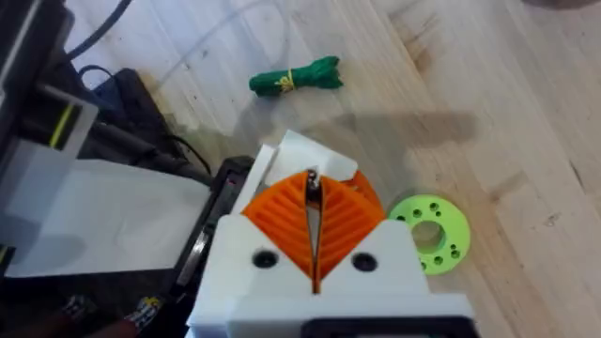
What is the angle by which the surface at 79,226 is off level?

66 degrees

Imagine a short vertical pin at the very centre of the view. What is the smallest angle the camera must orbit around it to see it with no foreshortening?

78 degrees

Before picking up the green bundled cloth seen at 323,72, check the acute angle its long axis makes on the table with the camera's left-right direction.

10 degrees

